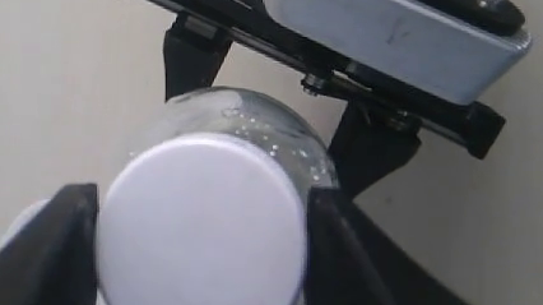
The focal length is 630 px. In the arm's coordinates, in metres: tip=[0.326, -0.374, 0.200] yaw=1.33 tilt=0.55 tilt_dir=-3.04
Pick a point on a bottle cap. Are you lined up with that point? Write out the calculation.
Bottle cap: pixel (205, 248)
Spot straight below the gripper: (210, 233)
Error right in the picture ≈ 0.001 m
Error up in the picture ≈ -0.001 m
Picture right, in the arm's axes = (cos(yaw), sin(yaw)) = (cos(1.33), sin(1.33)) = (0.238, 0.971)
Picture up, in the arm's axes = (-sin(yaw), cos(yaw)) = (-0.971, 0.238)
Move = error right * picture right + error up * picture up = 0.001 * (0.238, 0.971) + (-0.001) * (-0.971, 0.238) = (0.001, 0.001) m
Target = tip + move = (0.326, -0.374) + (0.001, 0.001) = (0.327, -0.373) m
Distance to move = sqrt(0.001^2 + 0.001^2) = 0.001 m
Lined up (within 0.02 m)? 0.001 < 0.02, so yes
